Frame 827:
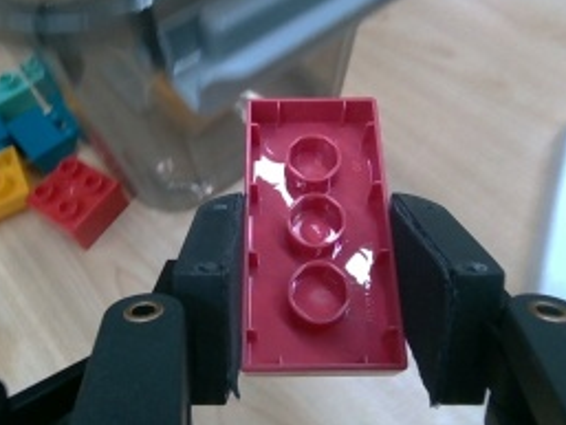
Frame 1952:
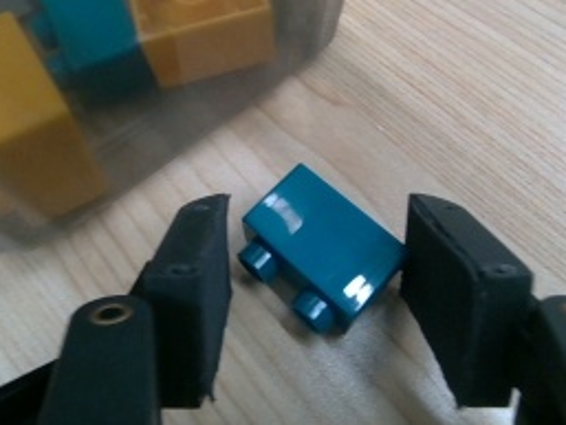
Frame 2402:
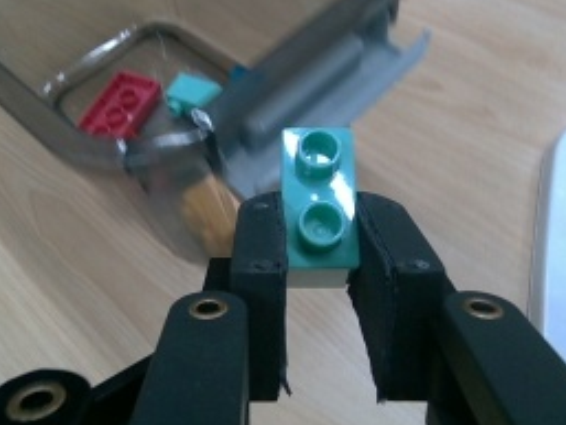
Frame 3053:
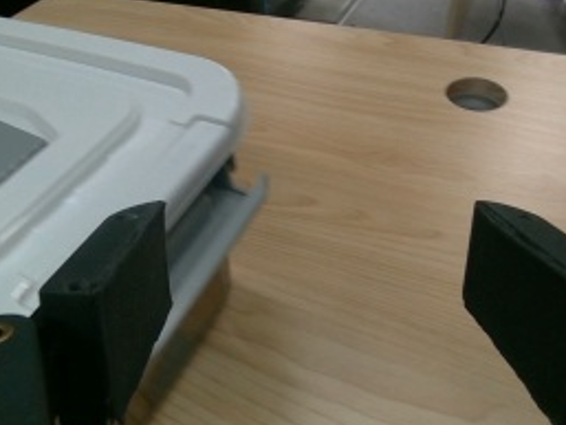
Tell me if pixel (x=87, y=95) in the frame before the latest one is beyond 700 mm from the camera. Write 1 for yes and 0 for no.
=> 0
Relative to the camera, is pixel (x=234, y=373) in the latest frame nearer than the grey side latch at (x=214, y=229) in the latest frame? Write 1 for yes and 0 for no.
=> 0
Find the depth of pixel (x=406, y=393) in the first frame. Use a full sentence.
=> Pixel (x=406, y=393) in the first frame sits 188 mm from the camera.
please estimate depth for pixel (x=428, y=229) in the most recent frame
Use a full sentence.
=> The estimated depth of pixel (x=428, y=229) in the most recent frame from the camera is 306 mm.
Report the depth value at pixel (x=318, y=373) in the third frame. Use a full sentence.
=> By my estimate, pixel (x=318, y=373) in the third frame is 228 mm from the camera.
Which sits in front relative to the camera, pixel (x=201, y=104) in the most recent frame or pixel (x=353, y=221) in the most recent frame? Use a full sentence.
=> Comparing pixel (x=201, y=104) in the most recent frame with pixel (x=353, y=221) in the most recent frame, the nearer to the camera is pixel (x=201, y=104) in the most recent frame.
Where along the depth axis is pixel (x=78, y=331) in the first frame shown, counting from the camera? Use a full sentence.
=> Pixel (x=78, y=331) in the first frame shown has a depth from the camera of 204 mm.
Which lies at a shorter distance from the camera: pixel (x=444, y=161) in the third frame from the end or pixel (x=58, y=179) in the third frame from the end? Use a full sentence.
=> Looking at pixel (x=444, y=161) in the third frame from the end and pixel (x=58, y=179) in the third frame from the end, what sits nearer the lens is pixel (x=58, y=179) in the third frame from the end.
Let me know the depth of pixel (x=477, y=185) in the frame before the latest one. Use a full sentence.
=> From where the picture was taken, pixel (x=477, y=185) in the frame before the latest one is about 272 mm away.
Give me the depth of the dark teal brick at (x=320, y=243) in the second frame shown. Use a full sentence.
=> The estimated depth of the dark teal brick at (x=320, y=243) in the second frame shown from the camera is 88 mm.
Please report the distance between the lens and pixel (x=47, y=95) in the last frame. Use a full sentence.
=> Seen from the camera, pixel (x=47, y=95) in the last frame lies at a depth of 217 mm.
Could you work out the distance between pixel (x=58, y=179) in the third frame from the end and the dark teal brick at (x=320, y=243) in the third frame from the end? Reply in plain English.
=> Straight-line distance, pixel (x=58, y=179) in the third frame from the end to the dark teal brick at (x=320, y=243) in the third frame from the end: 56 mm.
